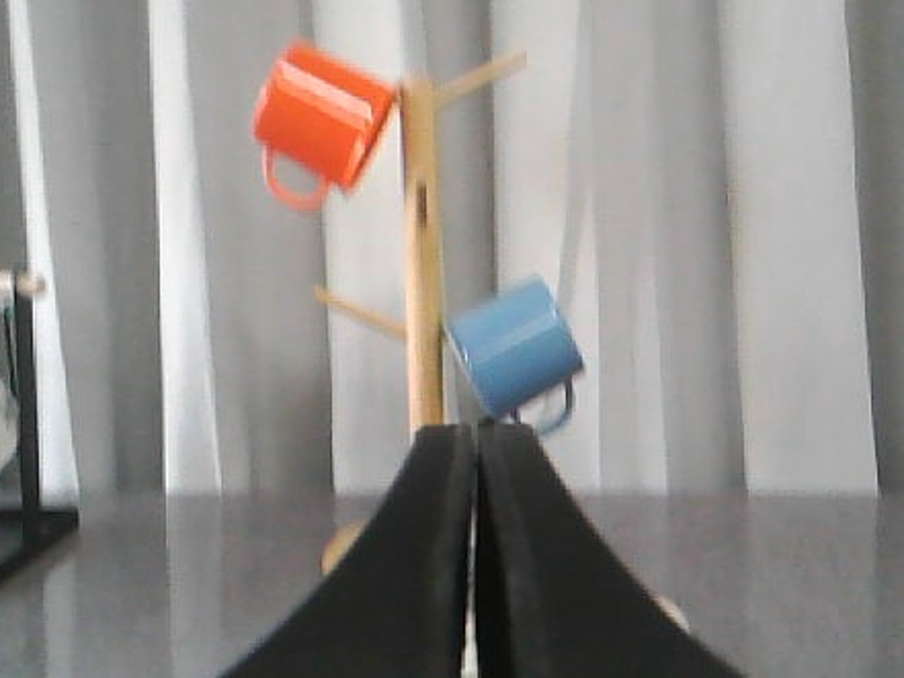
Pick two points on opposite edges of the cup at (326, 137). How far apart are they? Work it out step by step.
True span ~ 7.3 cm
Edges: (257, 103), (367, 158)
Span in the image = sqrt((367 - 257)**2 + (158 - 103)**2) = 123 px
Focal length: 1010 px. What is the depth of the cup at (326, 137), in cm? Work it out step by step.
Distance = focal length * true span / span in the image = 1010 * 7.3 / 123 = 59.9 cm
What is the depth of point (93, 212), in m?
0.810
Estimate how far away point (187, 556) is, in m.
0.660
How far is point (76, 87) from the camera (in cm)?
79.2
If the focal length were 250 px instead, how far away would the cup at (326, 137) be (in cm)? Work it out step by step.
Distance = focal length * true span / span in the image = 250 * 7.3 / 123 = 14.8 cm
